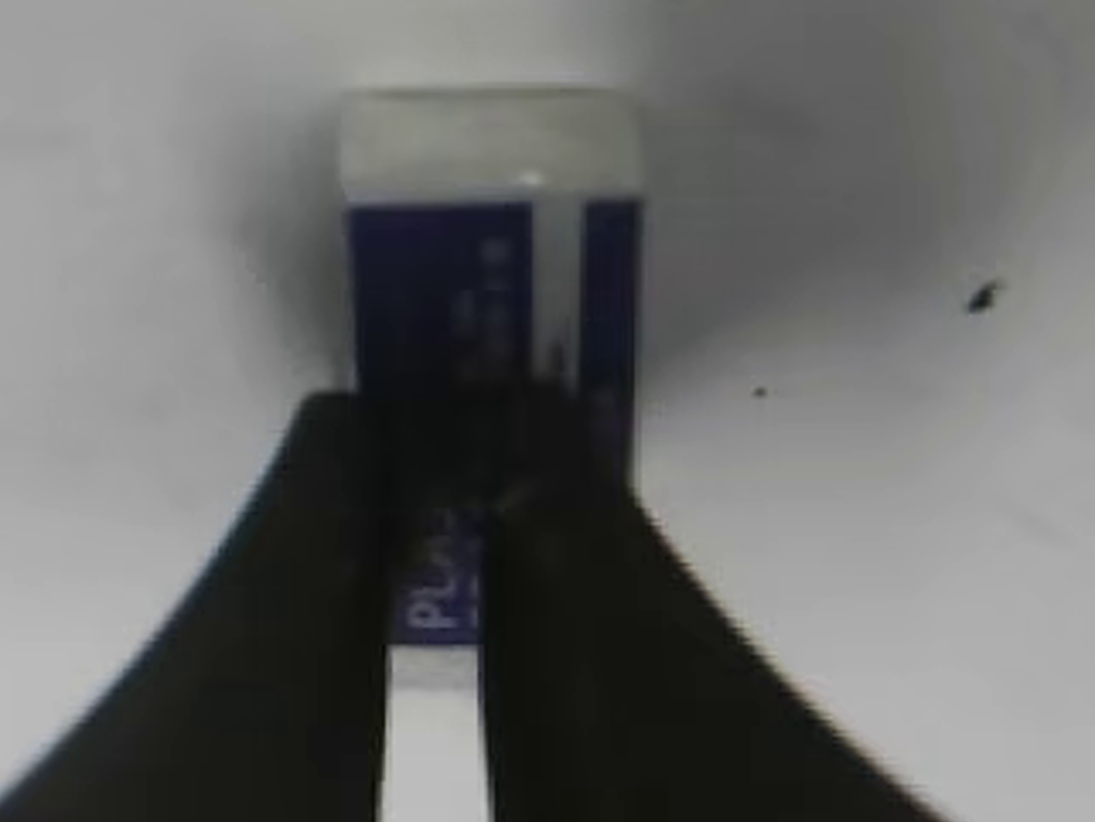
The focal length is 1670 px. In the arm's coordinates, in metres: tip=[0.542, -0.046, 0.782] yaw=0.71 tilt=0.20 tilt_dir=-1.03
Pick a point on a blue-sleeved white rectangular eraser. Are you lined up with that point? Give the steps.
Blue-sleeved white rectangular eraser: pixel (492, 271)
Spot straight below the gripper: (441, 521)
Gap right in the image ≈ 0.003 m
Gap up in the image ≈ 0.021 m
Image right, in the arm's axes = (cos(yaw), sin(yaw)) = (cos(0.71), sin(0.71)) = (0.758, 0.652)
Image up, in the arm's axes = (-sin(yaw), cos(yaw)) = (-0.652, 0.758)
Move = gap right × image right + gap up × image up = 0.003 × (0.758, 0.652) + 0.021 × (-0.652, 0.758) = (-0.011, 0.018) m
New position = tip + move = (0.542, -0.046) + (-0.011, 0.018) = (0.531, -0.028) m
Length of the move = √((-0.011)² + 0.018²) = 0.021 m
Lined up (within 0.02 m)? 0.021 ≥ 0.02, so no
